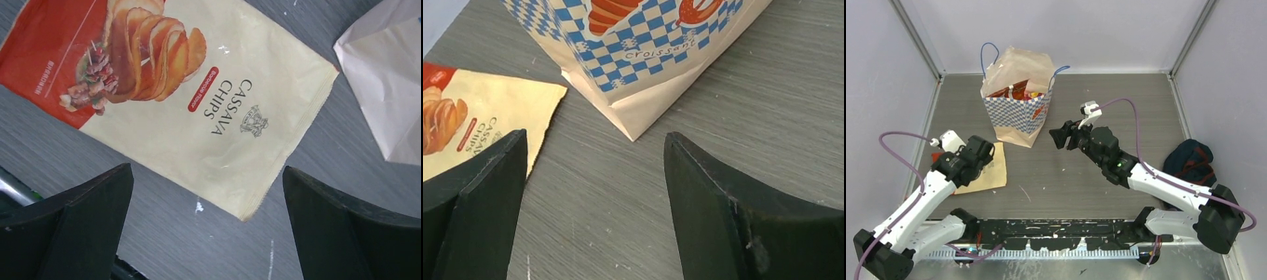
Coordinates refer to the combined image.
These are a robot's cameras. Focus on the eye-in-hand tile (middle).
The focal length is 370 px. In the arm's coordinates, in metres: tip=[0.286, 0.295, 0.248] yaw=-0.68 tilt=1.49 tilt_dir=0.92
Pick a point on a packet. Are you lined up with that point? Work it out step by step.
Packet: pixel (484, 115)
Spot straight below the gripper: (700, 252)
Offset right in the image ≈ -0.259 m
Offset up in the image ≈ 0.197 m
Image right, in the arm's axes = (cos(yaw), sin(yaw)) = (cos(-0.68), sin(-0.68)) = (0.778, -0.629)
Image up, in the arm's axes = (-sin(yaw), cos(yaw)) = (0.629, 0.778)
Move = offset right * image right + offset up * image up = -0.259 * (0.778, -0.629) + 0.197 * (0.629, 0.778) = (-0.078, 0.316) m
Goal = tip + move = (0.286, 0.295) + (-0.078, 0.316) = (0.208, 0.611) m
Length of the move = sqrt((-0.078)^2 + 0.316^2) = 0.325 m
Lined up (within 0.02 m)? 0.325 >= 0.02, so no
